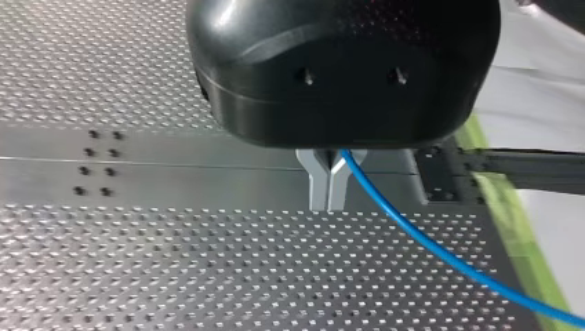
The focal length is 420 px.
### please estimate depth for pixel (x=417, y=177)
~23.8 in

### depth of pixel (x=77, y=133)
~22.0 in

### If you measured from the camera, would pixel (x=255, y=240) or pixel (x=538, y=35) be closer?
pixel (x=255, y=240)

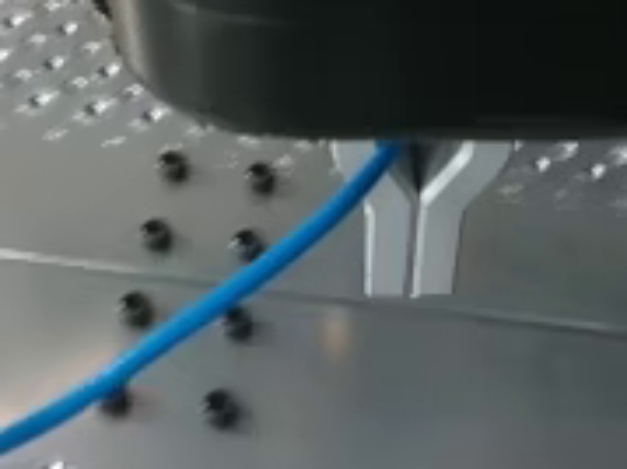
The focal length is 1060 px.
### please estimate depth for pixel (x=495, y=428)
~12.2 in

### depth of pixel (x=232, y=358)
~12.4 in

### If you measured from the camera, would pixel (x=621, y=453) or pixel (x=260, y=145) be closer?
pixel (x=621, y=453)

